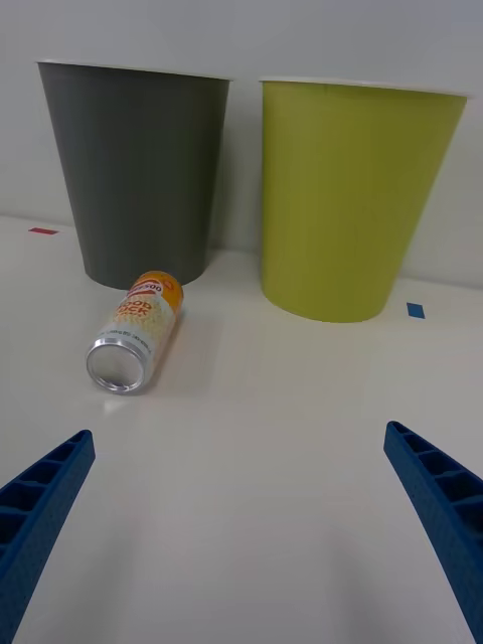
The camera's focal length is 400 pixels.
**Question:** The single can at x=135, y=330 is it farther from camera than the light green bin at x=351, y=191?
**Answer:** no

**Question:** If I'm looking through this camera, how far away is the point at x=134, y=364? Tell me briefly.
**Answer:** Somewhere near 30 centimeters.

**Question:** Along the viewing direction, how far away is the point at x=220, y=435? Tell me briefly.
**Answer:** Approximately 29 centimeters.

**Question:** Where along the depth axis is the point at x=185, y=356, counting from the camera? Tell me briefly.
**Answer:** Maybe 37 centimeters.

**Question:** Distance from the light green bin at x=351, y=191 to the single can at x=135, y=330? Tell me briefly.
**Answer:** About 23 centimeters, straight-line.

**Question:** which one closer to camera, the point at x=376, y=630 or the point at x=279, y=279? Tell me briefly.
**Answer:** the point at x=376, y=630

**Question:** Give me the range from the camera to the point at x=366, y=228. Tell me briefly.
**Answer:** It's about 38 centimeters away.

